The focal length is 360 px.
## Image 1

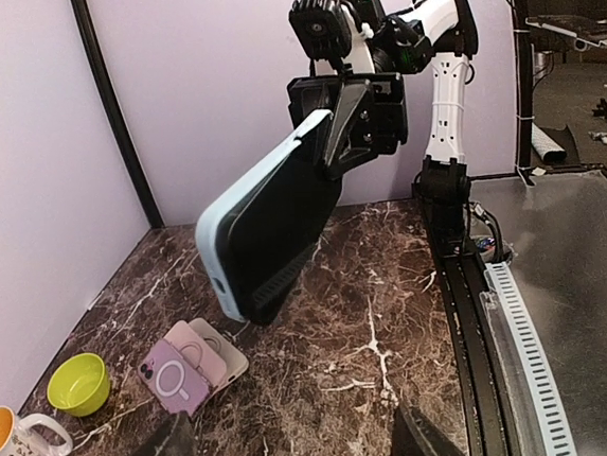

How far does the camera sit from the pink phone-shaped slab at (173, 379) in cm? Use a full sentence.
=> The camera sees the pink phone-shaped slab at (173, 379) at a depth of 46.3cm.
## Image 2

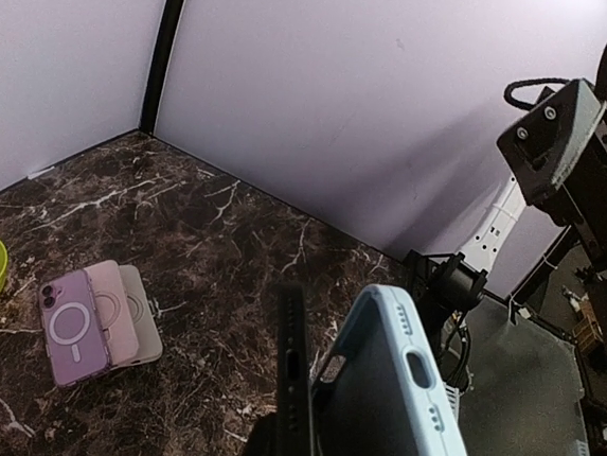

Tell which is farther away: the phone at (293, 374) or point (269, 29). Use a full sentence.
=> Between the phone at (293, 374) and point (269, 29), the more distant from the lens is point (269, 29).
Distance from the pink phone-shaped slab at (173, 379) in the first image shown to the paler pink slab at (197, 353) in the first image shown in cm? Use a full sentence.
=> The Euclidean distance from the paler pink slab at (197, 353) in the first image shown to the pink phone-shaped slab at (173, 379) in the first image shown measures 5.3cm.
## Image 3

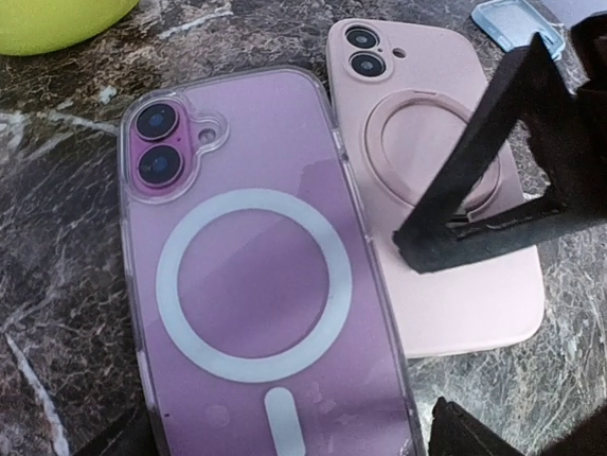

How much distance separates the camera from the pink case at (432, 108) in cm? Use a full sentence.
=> In camera coordinates, the pink case at (432, 108) has a depth of 13.7cm.
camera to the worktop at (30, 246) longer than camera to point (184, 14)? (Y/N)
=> N
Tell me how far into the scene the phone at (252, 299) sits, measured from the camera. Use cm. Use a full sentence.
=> Along the camera's viewing axis, the phone at (252, 299) is 9.8cm out.
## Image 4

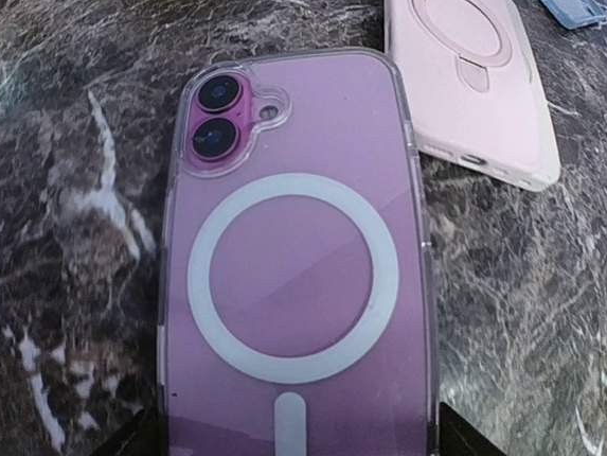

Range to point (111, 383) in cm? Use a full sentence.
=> The picture puts point (111, 383) at a depth of 9.5cm.
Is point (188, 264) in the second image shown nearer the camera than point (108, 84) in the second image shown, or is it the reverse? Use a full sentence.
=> Looking at point (188, 264) in the second image shown and point (108, 84) in the second image shown, what sits nearer the lens is point (188, 264) in the second image shown.
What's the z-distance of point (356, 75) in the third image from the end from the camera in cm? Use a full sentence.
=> Point (356, 75) in the third image from the end has a depth from the camera of 67.0cm.
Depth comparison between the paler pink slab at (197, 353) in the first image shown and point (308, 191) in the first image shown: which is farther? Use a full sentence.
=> Of the pair the paler pink slab at (197, 353) in the first image shown and point (308, 191) in the first image shown, the one farther out is the paler pink slab at (197, 353) in the first image shown.
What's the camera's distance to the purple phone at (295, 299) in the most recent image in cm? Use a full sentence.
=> From the lens, the purple phone at (295, 299) in the most recent image is about 8.9cm away.
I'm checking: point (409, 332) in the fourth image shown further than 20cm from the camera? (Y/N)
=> N
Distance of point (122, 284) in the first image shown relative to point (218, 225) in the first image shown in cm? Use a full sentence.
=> The estimated distance from point (122, 284) in the first image shown to point (218, 225) in the first image shown is 69.9cm.
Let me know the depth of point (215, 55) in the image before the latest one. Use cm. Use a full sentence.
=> The camera's distance to point (215, 55) in the image before the latest one comes out to 14.9cm.
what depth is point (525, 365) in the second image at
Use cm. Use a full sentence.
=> In camera coordinates, point (525, 365) in the second image has a depth of 62.6cm.
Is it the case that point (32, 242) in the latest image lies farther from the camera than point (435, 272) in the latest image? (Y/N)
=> N
